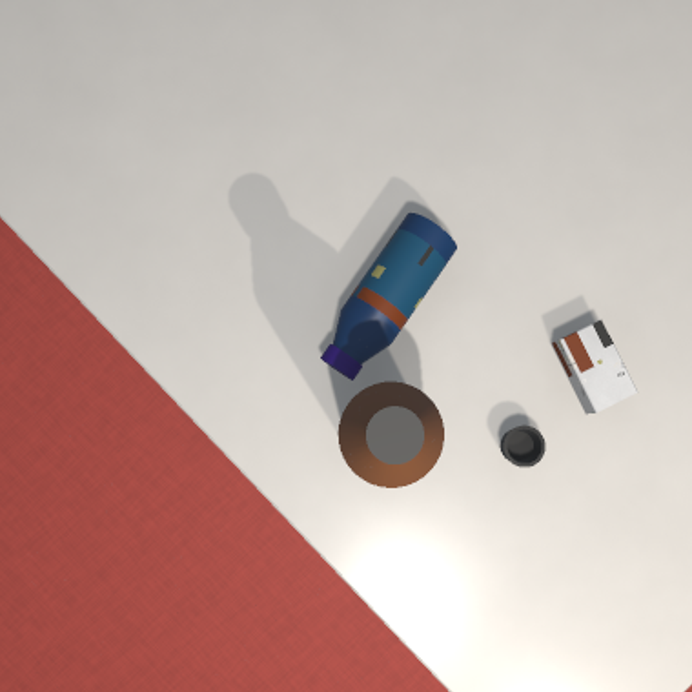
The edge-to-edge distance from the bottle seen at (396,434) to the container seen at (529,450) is 2.2 inches.
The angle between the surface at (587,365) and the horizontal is 1°.
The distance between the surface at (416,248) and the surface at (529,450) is 6.9 inches.
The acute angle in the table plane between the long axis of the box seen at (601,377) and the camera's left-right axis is 64°.
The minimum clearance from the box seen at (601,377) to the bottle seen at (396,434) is 4.5 inches.
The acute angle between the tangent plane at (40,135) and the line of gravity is 90°.
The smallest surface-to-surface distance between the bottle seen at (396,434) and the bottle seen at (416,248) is 0.6 inches.
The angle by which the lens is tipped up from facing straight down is 7°.
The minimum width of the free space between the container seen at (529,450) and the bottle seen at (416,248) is 4.3 inches.
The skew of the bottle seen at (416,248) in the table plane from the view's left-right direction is 55°.
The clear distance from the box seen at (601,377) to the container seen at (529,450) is 1.7 inches.
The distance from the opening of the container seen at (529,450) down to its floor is 0.7 inches.
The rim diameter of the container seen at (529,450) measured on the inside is 1.0 inches.
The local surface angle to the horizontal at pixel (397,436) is 0°.
